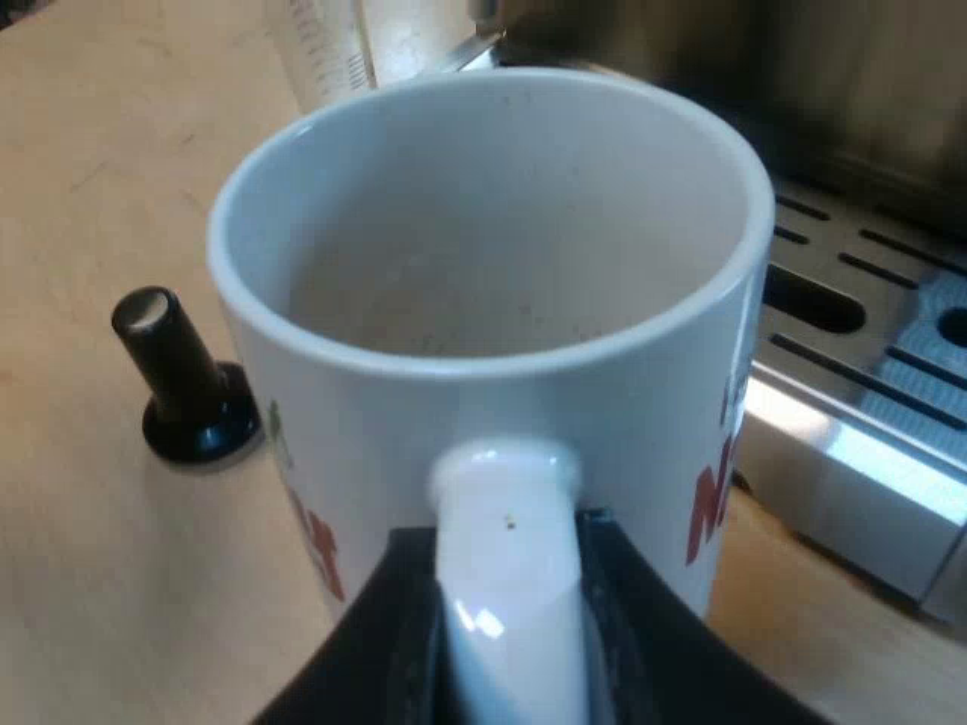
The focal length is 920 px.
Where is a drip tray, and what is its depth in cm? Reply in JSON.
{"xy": [861, 378], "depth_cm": 30.5}
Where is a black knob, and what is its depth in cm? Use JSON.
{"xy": [179, 378], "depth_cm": 35.4}
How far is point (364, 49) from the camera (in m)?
0.468
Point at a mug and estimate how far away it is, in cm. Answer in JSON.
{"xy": [484, 257], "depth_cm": 17.9}
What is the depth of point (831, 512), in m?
0.299
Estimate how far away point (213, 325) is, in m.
0.433
